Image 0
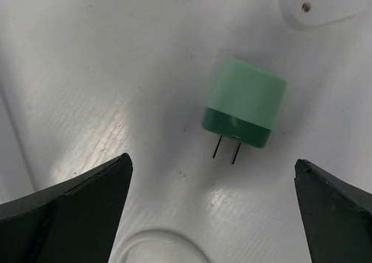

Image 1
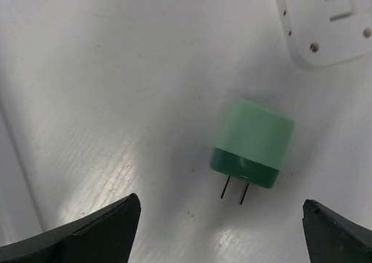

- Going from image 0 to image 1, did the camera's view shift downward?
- no
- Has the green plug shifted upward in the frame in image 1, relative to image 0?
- no
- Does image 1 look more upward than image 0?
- yes
